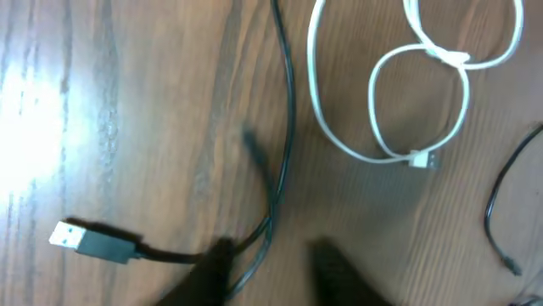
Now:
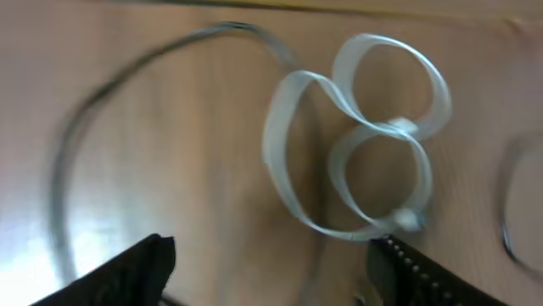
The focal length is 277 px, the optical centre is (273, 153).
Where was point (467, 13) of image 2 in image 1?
out of view
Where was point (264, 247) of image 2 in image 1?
[267, 138]
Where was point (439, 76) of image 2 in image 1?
[515, 22]
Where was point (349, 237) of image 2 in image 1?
[358, 160]
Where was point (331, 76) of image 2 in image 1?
out of view
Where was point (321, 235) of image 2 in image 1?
[333, 147]
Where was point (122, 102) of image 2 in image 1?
out of view
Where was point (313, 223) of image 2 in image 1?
[329, 131]
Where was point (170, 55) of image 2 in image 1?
out of view
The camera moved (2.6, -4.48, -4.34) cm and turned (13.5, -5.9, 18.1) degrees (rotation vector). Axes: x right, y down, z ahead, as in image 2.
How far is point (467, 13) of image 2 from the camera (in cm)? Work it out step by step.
Match in image 1: out of view, so can't triangulate
Estimated depth ≈ 33.2 cm
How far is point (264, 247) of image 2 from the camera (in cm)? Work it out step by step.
Match in image 1: (267, 138)
Lens distortion: small
Without the rotation = (267, 138) rotated by (-13.5, 5.9, -18.1) degrees = (301, 201)
Disparity in y = 201 - 247 = -46 px
Pixels from centre = 201 - 153 = 48 px
Depth = (focal length · move down - pixels from centre · move ahead) / disparity = (277 · (-4.48) - 48 · (-4.34)) / (-46) = (-1240.96 - (-208.32)) / (-46) = -1032.64 / (-46) = 22.4 cm
